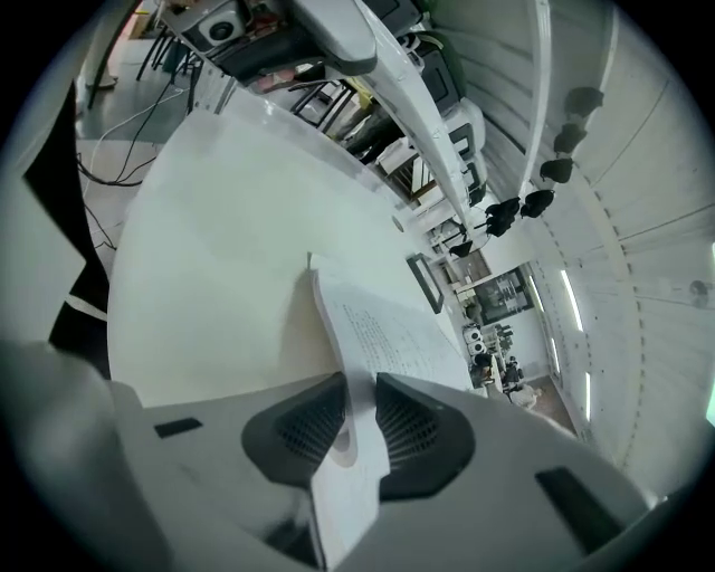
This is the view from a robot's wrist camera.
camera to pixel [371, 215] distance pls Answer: About 35.9 cm
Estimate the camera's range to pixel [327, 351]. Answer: About 14.3 cm
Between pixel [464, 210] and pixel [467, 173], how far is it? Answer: About 21.9 cm
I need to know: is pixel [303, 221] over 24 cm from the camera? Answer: No
